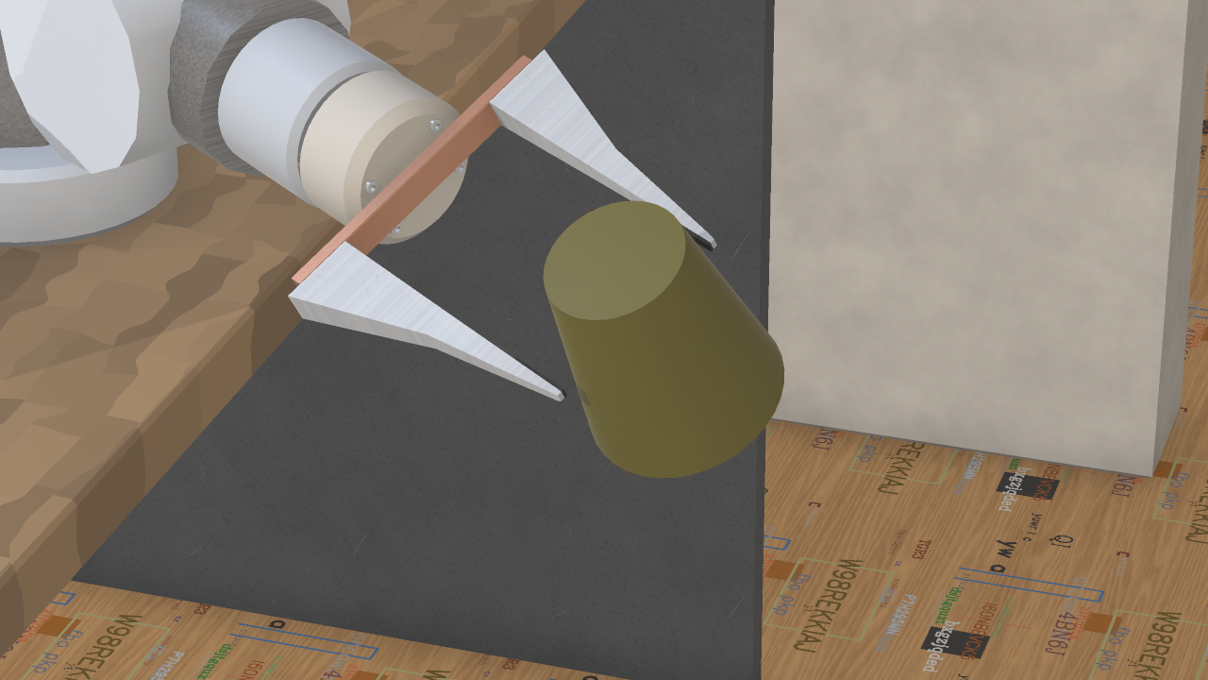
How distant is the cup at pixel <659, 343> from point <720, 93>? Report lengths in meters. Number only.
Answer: 0.9
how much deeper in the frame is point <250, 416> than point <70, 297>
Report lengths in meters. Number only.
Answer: 0.9
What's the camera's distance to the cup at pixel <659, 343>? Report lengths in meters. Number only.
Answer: 1.2
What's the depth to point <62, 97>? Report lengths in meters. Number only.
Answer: 1.4
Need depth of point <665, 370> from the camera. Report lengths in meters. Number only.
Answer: 1.3
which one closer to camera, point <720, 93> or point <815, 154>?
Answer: point <720, 93>
